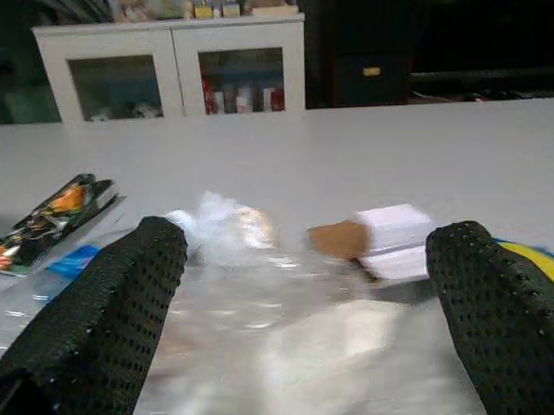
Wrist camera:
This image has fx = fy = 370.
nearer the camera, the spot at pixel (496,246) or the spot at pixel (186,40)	the spot at pixel (496,246)
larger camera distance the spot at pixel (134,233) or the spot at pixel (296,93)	the spot at pixel (296,93)
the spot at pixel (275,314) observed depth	6.0in
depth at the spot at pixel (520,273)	2.8in
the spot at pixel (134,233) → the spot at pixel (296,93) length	42.3in
